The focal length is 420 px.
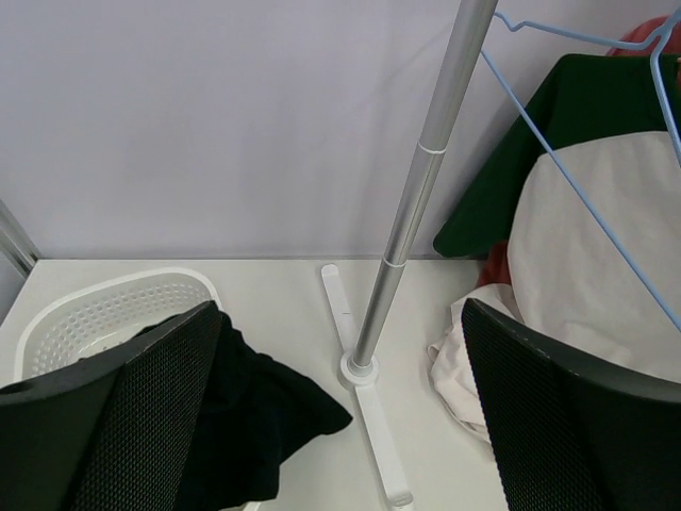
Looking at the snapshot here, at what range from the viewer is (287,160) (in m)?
0.575

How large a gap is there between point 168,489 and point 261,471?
1.153ft

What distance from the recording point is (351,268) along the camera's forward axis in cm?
70.9

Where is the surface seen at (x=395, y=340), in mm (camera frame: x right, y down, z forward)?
(77, 122, 627)

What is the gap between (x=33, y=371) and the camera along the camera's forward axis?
1.636ft

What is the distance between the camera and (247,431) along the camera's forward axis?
429 mm

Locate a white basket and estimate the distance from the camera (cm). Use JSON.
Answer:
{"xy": [96, 309], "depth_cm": 57.0}

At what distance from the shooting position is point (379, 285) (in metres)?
0.423

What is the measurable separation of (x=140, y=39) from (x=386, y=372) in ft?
1.669

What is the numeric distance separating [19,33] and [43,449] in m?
0.544

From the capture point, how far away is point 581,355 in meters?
0.095

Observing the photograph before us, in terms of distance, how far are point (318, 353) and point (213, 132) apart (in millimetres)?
336

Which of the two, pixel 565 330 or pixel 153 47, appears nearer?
pixel 153 47

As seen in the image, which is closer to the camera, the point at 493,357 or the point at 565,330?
the point at 493,357

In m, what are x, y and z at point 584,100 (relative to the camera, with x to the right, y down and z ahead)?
(0.253, -0.167, 0.434)

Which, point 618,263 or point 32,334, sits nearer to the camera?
point 618,263

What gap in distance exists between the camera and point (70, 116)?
507 mm

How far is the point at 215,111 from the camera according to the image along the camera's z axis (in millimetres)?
513
